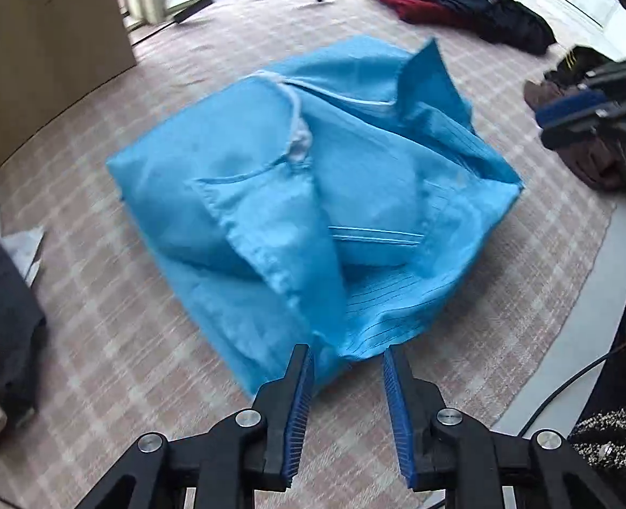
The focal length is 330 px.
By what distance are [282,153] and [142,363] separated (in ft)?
0.587

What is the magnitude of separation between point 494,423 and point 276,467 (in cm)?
22.2

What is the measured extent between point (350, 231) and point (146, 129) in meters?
0.250

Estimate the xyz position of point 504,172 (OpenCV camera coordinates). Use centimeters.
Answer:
(15.9, -7.2, 24.0)

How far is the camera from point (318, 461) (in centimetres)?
19.3

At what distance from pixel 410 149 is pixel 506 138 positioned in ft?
0.675

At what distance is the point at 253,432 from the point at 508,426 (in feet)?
0.768

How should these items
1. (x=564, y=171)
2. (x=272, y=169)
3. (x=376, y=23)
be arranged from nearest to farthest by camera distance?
(x=272, y=169), (x=564, y=171), (x=376, y=23)

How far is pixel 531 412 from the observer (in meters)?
0.208

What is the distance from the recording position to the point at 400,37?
407 mm

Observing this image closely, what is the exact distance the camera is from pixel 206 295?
0.704ft

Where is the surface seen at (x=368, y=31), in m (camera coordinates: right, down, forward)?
(0.073, -0.331, 0.406)

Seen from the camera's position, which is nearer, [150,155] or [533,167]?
[150,155]

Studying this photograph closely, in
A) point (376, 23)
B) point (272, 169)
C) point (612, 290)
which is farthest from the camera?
point (376, 23)

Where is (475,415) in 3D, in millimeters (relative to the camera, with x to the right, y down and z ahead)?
(121, 123, 208)

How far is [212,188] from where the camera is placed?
0.197m

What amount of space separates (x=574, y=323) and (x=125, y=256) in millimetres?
411

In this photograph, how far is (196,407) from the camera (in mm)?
202

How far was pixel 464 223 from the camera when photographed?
205 mm

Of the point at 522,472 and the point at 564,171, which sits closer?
the point at 522,472

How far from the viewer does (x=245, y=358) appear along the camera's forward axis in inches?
7.90

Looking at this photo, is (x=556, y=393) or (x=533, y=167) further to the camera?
(x=533, y=167)

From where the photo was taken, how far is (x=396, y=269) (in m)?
0.215
